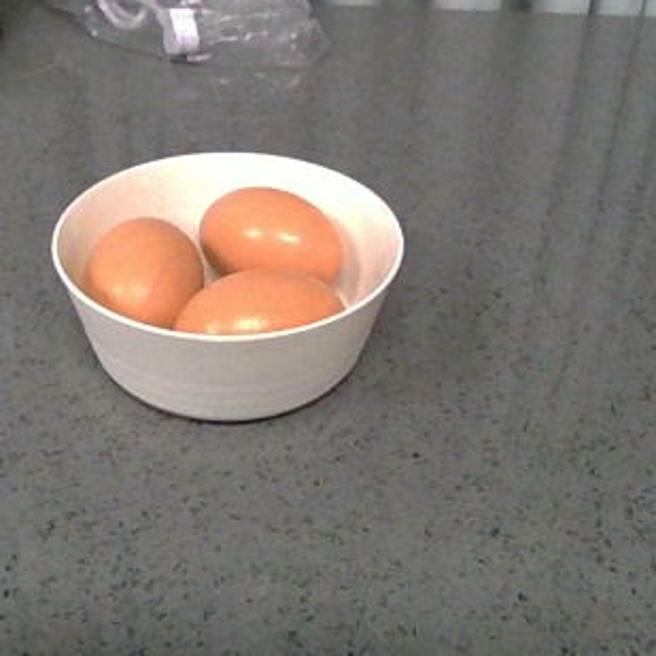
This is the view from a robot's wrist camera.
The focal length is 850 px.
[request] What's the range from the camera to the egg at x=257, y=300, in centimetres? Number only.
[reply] 26.1
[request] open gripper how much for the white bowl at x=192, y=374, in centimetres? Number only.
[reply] 10.8
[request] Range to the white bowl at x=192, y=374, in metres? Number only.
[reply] 0.253
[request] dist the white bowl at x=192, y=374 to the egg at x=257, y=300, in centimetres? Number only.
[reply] 3.0
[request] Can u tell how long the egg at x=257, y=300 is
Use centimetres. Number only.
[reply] 5.0
